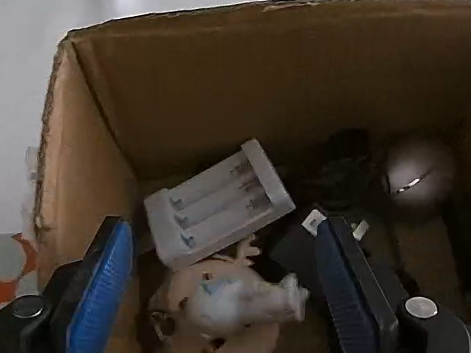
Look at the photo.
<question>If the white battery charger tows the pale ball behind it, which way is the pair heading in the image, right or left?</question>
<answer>Left</answer>
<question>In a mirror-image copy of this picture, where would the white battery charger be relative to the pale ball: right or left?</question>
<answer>Right</answer>
